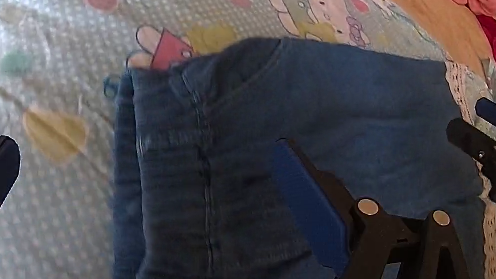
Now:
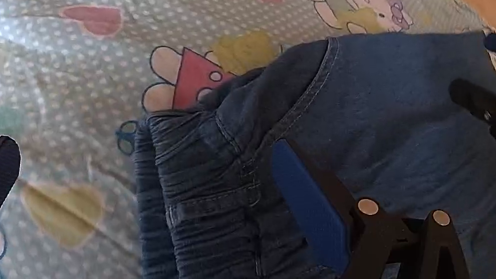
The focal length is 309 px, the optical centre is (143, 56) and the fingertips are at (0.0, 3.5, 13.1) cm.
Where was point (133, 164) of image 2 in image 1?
[114, 106]
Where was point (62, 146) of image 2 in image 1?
[61, 85]
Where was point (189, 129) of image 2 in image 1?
[161, 80]
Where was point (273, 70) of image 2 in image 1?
[231, 51]
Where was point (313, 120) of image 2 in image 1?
[263, 96]
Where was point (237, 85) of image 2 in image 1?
[201, 58]
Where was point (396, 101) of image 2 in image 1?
[341, 97]
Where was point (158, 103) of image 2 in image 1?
[138, 65]
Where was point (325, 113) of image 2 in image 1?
[274, 93]
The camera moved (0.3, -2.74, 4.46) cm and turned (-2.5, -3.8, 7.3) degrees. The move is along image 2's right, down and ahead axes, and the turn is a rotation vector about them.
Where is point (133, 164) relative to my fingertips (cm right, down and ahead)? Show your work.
In image 1: (114, 106)
Lens distortion: small
With the camera's turn undone = (114, 106) rotated by (2.5, 3.8, -7.3) degrees = (140, 94)
Disparity in y = 94 − 164 = -70 px
Pixels from centre = 94 − 56 = 38 px
Depth = (focal length × move down − pixels from centre × move ahead) ÷ disparity = (309 × (-2.74) − 38 × 4.46) ÷ (-70) = (-846.66 − 169.48) ÷ (-70) = -1016.14 ÷ (-70) = 14.5 cm
Right of the camera ≈ -0.5 cm
Down from the camera ≈ 5.3 cm
From the fingertips = (right, down, depth) − fingertips = (-0.5, 5.3, 14.5) − (0.0, 3.5, 13.1) = (-0.5, 1.8, 1.4) cm
Between the fingers? no
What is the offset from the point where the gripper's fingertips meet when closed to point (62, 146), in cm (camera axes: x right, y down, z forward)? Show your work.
In image 1: (61, 85)
Lens distortion: small
With the camera's turn undone = (61, 85) rotated by (2.5, 3.8, -7.3) degrees = (86, 80)
Disparity in y = 80 − 146 = -66 px
Pixels from centre = 80 − 56 = 24 px
Depth = (focal length × move down − pixels from centre × move ahead) ÷ disparity = (309 × (-2.74) − 24 × 4.46) ÷ (-66) = (-846.66 − 107.04) ÷ (-66) = -953.7 ÷ (-66) = 14.5 cm
Right of the camera ≈ -4.0 cm
Down from the camera ≈ 4.4 cm
From the fingertips = (right, down, depth) − fingertips = (-4.0, 4.4, 14.5) − (0.0, 3.5, 13.1) = (-4.0, 0.9, 1.4) cm
Between the fingers? maybe
